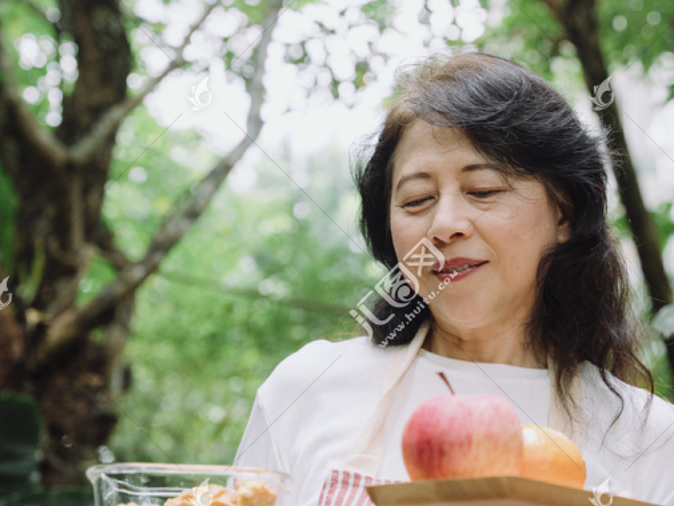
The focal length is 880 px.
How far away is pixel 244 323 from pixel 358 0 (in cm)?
168

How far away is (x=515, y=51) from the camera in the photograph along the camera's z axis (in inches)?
112

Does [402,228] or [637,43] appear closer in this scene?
[402,228]

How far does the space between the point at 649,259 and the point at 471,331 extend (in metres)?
1.55

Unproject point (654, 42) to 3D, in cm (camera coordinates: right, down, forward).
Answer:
(94, -63, 258)

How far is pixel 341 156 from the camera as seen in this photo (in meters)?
1.28

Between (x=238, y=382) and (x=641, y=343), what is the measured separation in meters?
1.75

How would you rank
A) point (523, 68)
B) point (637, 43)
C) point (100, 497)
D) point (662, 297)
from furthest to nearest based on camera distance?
point (637, 43), point (662, 297), point (523, 68), point (100, 497)

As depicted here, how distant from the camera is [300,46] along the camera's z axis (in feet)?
4.15

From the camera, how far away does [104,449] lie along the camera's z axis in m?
2.30

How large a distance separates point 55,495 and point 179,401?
1.35 meters

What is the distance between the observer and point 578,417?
921 millimetres

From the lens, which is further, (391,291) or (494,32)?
(494,32)

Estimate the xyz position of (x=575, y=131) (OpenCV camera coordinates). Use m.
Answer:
(0.27, -0.14, 0.97)

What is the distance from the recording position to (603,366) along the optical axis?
98cm

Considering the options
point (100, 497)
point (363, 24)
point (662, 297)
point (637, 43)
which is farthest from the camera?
point (637, 43)

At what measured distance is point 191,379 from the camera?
2917 millimetres

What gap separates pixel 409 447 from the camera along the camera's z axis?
0.75 m

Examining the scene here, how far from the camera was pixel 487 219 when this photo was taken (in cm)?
86

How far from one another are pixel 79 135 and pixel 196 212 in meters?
0.57

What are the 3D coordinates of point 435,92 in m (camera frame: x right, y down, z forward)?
(0.11, -0.17, 0.96)

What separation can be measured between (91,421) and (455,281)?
1623 millimetres
